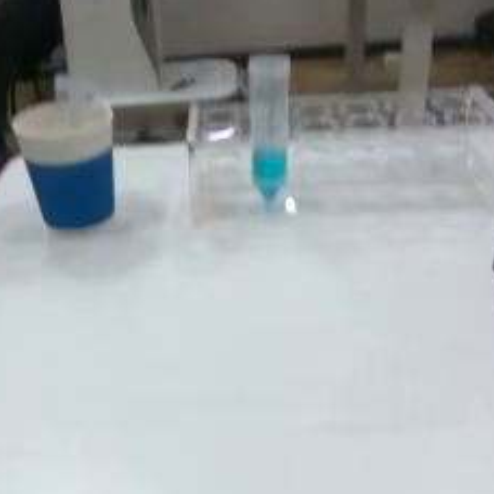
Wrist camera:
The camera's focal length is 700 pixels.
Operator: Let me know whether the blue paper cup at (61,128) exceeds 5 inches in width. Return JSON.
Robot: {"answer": false}
